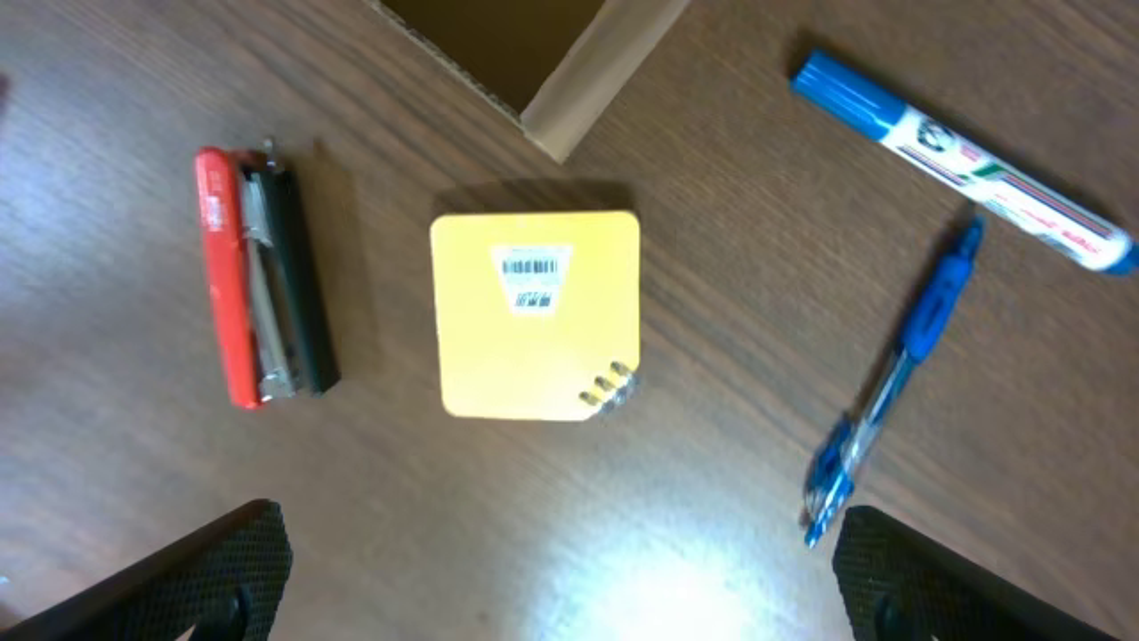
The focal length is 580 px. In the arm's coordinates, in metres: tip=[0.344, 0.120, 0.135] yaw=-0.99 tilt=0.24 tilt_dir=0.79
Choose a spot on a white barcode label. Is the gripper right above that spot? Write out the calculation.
White barcode label: pixel (531, 267)
Going straight down, the gripper lands at: (583, 345)
Offset right in the picture: about -0.019 m
Offset up in the picture: about 0.029 m
Picture right, in the arm's axes = (cos(yaw), sin(yaw)) = (cos(-0.99), sin(-0.99)) = (0.549, -0.836)
Picture up, in the arm's axes = (-sin(yaw), cos(yaw)) = (0.836, 0.549)
Move = offset right * picture right + offset up * picture up = -0.019 * (0.549, -0.836) + 0.029 * (0.836, 0.549) = (0.014, 0.032) m
Goal = tip + move = (0.344, 0.120) + (0.014, 0.032) = (0.358, 0.152) m
Length of the move = sqrt(0.014^2 + 0.032^2) = 0.035 m
Lined up (within 0.02 m)? 0.035 >= 0.02, so no
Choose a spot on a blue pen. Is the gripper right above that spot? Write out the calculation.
Blue pen: pixel (840, 456)
Going straight down, the gripper lands at: (583, 345)
Offset right in the picture: about 0.106 m
Offset up in the picture: about -0.048 m
Picture right, in the arm's axes = (cos(yaw), sin(yaw)) = (cos(-0.99), sin(-0.99)) = (0.549, -0.836)
Picture up, in the arm's axes = (-sin(yaw), cos(yaw)) = (0.836, 0.549)
Move = offset right * picture right + offset up * picture up = 0.106 * (0.549, -0.836) + (-0.048) * (0.836, 0.549) = (0.018, -0.115) m
Goal = tip + move = (0.344, 0.120) + (0.018, -0.115) = (0.362, 0.005) m
Length of the move = sqrt(0.018^2 + (-0.115)^2) = 0.116 m
Lined up (within 0.02 m)? 0.116 >= 0.02, so no
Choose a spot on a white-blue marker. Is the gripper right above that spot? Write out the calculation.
White-blue marker: pixel (864, 105)
Going straight down, the gripper lands at: (583, 345)
Offset right in the picture: about 0.098 m
Offset up in the picture: about 0.087 m
Picture right, in the arm's axes = (cos(yaw), sin(yaw)) = (cos(-0.99), sin(-0.99)) = (0.549, -0.836)
Picture up, in the arm's axes = (-sin(yaw), cos(yaw)) = (0.836, 0.549)
Move = offset right * picture right + offset up * picture up = 0.098 * (0.549, -0.836) + 0.087 * (0.836, 0.549) = (0.127, -0.034) m
Goal = tip + move = (0.344, 0.120) + (0.127, -0.034) = (0.471, 0.086) m
Length of the move = sqrt(0.127^2 + (-0.034)^2) = 0.131 m
Lined up (within 0.02 m)? 0.131 >= 0.02, so no
